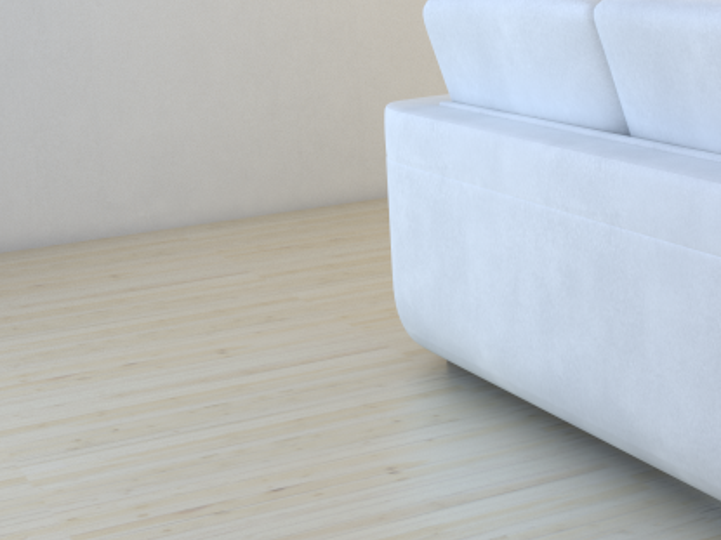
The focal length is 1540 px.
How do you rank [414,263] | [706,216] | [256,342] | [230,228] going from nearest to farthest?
1. [706,216]
2. [414,263]
3. [256,342]
4. [230,228]

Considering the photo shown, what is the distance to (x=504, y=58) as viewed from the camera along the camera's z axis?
2.94 meters

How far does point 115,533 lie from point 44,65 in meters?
2.44

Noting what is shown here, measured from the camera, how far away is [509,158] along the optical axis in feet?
9.14

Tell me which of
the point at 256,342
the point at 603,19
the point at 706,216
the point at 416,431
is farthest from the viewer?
the point at 256,342

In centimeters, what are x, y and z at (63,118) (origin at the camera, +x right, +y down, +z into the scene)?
(-92, -47, 478)

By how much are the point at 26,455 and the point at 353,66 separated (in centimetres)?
247

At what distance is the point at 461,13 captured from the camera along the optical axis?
3.02 meters

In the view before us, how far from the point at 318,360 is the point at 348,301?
0.51 m

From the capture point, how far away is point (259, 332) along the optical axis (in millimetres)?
3725

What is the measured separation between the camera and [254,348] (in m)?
3.60

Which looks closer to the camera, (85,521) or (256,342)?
(85,521)

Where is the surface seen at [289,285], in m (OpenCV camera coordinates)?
(-0.19, 0.04, 4.16)

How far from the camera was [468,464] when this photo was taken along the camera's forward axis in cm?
279

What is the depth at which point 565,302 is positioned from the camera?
268 centimetres

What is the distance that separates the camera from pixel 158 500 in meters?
2.72

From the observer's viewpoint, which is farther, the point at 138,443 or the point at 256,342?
the point at 256,342

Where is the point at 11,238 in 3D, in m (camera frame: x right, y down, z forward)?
(-1.07, -0.10, 4.79)

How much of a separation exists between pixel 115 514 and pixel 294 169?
2.58 metres

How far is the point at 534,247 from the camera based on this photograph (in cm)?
275

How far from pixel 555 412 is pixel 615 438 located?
0.70 ft

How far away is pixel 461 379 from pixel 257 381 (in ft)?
1.44

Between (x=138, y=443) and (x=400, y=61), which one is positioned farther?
(x=400, y=61)
